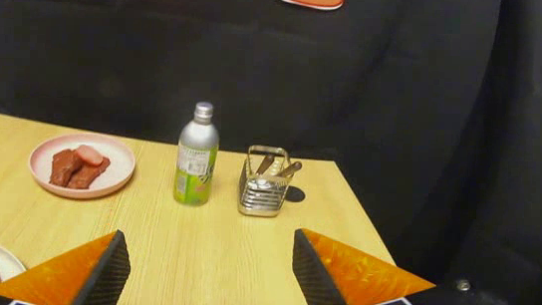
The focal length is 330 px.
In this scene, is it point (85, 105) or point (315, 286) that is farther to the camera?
point (85, 105)

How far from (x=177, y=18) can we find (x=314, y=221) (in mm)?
532

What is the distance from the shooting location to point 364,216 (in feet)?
1.902

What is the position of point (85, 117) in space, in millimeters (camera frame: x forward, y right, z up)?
(730, -469, 91)

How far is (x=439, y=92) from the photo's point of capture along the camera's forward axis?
2.450 ft

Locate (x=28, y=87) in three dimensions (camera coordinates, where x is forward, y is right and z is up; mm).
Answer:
(683, -645, 179)

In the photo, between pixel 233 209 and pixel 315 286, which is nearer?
pixel 315 286

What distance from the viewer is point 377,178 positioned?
2.835 ft

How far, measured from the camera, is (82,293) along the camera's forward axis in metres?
0.085

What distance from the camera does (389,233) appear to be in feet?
3.241

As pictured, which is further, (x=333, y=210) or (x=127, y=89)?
(x=127, y=89)

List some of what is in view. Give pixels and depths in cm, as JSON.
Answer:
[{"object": "wooden table", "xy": [206, 270], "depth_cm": 39.8}, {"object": "metal basket", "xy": [265, 180], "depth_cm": 49.7}, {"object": "bottle", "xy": [195, 154], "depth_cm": 46.6}]

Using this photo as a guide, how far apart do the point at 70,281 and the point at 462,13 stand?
2.943 ft

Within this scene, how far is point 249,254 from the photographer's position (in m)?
0.442

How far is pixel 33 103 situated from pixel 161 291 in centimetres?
71.4

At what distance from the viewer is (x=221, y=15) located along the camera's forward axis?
61.4 centimetres

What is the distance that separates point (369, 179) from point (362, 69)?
34.5cm

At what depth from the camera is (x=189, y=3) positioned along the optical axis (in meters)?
0.594
